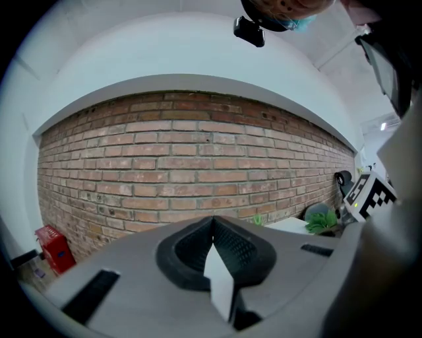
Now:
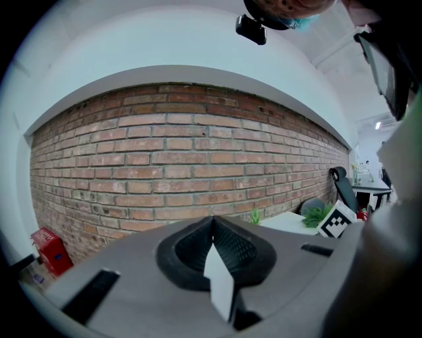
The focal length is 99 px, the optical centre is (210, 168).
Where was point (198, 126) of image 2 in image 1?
[202, 132]
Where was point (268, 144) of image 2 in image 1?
[271, 150]
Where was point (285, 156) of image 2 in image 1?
[289, 161]
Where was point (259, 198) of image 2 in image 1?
[262, 203]
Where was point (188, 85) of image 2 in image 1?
[193, 93]
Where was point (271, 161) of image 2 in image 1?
[275, 166]
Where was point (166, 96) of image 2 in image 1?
[172, 103]
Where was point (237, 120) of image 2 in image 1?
[240, 126]
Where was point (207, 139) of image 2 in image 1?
[211, 145]
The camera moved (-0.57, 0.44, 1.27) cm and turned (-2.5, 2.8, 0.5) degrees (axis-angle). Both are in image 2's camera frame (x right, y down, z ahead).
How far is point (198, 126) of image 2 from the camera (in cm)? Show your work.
Same point in image 1: (202, 132)
Lens distortion: small
With the camera's turn undone = (202, 132) rotated by (2.5, -2.8, -0.5) degrees = (197, 127)
Disparity in x = 197 − 198 = -1 px, too small to triangulate
Depth ≈ 41.5 cm
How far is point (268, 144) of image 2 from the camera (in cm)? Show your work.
Same point in image 1: (271, 150)
Lens distortion: too large to triangulate
Depth ≈ 49.0 cm
